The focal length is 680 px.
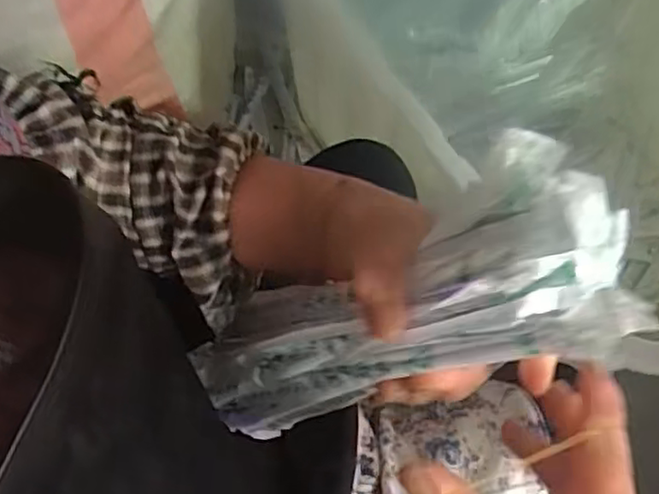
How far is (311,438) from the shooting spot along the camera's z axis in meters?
0.447

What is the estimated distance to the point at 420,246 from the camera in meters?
0.297

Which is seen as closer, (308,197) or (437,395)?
(437,395)

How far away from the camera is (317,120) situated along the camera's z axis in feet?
3.737

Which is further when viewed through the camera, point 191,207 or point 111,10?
point 111,10

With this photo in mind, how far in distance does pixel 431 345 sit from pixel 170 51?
0.728 m

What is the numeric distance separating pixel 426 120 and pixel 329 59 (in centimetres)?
17.0

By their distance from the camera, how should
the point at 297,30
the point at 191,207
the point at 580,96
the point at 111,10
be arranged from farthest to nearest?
the point at 580,96
the point at 297,30
the point at 111,10
the point at 191,207

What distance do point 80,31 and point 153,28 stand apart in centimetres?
8.8

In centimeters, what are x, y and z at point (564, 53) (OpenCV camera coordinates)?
(36.4, -30.0, 104.7)

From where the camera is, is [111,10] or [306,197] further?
[111,10]

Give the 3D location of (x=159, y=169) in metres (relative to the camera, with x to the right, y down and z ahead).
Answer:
(-0.094, -0.043, 0.375)

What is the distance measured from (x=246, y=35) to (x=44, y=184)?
0.906 metres

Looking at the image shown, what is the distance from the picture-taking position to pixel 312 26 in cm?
91.4

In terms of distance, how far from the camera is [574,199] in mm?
247

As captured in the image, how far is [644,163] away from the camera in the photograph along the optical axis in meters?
1.039

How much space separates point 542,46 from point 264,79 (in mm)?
448

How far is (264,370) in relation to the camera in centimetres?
37.0

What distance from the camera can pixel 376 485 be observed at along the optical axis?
0.462 m

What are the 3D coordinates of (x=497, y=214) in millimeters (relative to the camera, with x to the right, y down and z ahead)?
(66, -13, 268)

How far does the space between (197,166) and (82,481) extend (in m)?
0.203

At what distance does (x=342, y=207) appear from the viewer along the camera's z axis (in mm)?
358

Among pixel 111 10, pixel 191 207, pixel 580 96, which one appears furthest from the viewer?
pixel 580 96
